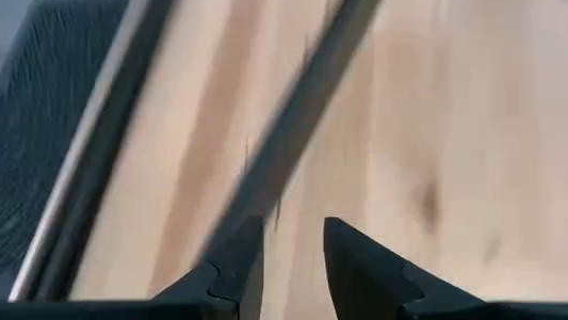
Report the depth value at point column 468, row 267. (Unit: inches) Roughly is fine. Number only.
8
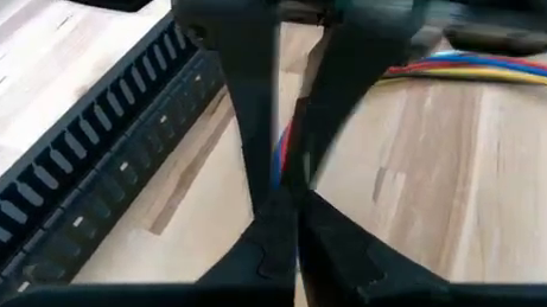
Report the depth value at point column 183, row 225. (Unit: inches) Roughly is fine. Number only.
10
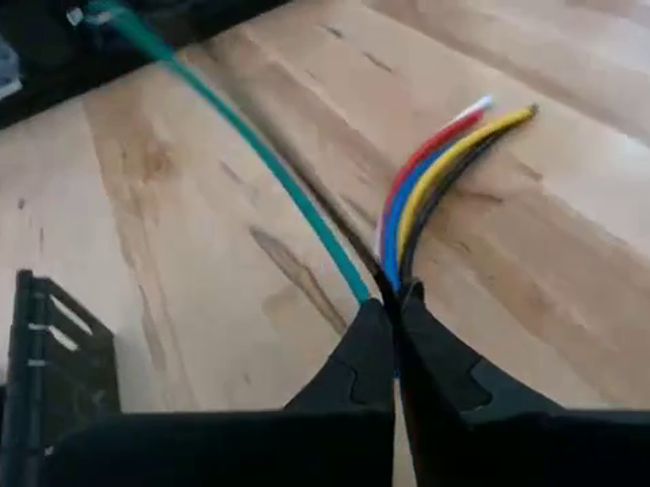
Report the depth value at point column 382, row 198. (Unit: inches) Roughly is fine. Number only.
8
